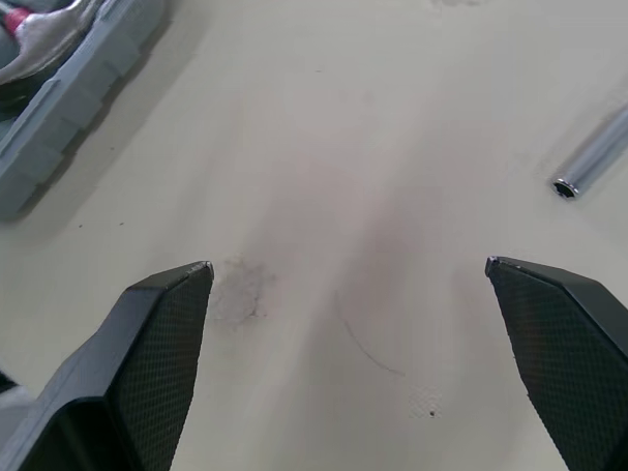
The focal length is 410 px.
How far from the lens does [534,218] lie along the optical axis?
12.7cm

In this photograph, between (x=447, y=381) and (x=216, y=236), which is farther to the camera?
(x=216, y=236)

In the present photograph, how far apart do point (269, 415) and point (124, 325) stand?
76mm

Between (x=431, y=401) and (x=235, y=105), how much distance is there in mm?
121

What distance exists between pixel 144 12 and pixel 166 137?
0.045 metres

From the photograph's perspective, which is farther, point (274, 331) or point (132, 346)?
point (274, 331)

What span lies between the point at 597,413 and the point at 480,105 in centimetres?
10.4

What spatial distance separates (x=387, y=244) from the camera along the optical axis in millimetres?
133

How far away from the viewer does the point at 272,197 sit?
143mm

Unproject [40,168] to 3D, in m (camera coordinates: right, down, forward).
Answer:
(-0.099, -0.025, 0.147)

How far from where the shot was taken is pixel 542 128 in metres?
0.132

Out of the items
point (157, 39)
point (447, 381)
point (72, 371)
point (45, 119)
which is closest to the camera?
point (72, 371)

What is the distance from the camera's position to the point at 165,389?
7.0 cm

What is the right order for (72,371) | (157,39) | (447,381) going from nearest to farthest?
(72,371) < (447,381) < (157,39)

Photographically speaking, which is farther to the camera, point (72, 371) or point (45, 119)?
point (45, 119)

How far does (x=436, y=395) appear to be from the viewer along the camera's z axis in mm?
118

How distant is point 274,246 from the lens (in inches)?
5.49

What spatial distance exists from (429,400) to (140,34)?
16.2cm

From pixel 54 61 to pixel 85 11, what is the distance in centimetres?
2.5

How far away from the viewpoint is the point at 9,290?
15.0 centimetres

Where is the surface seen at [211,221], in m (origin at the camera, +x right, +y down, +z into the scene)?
(-0.036, -0.005, 0.145)

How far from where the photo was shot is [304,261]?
137 mm

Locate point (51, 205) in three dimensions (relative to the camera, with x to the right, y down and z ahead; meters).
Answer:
(-0.100, -0.011, 0.154)
